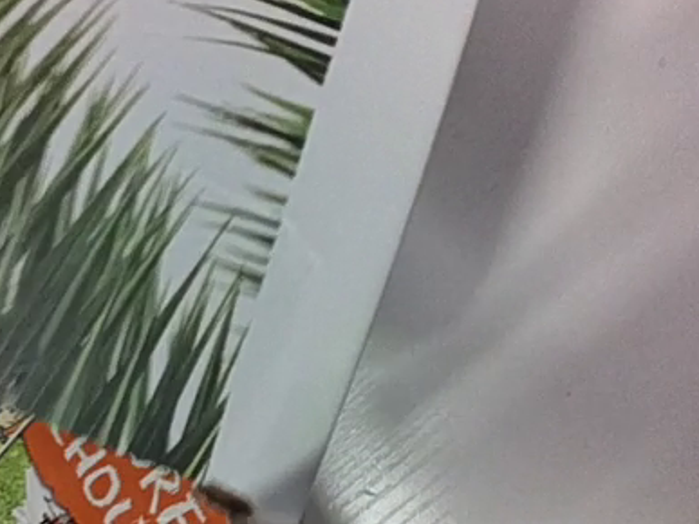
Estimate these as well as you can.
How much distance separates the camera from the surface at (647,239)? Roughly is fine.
6 inches.
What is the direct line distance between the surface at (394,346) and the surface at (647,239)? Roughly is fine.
3 inches.
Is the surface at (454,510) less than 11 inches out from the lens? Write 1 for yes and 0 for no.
1
